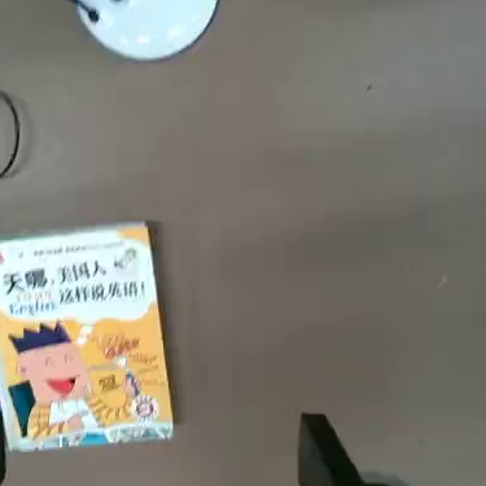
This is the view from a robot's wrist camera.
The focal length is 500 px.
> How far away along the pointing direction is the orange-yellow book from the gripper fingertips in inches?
14.3 inches
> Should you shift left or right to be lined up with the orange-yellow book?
left
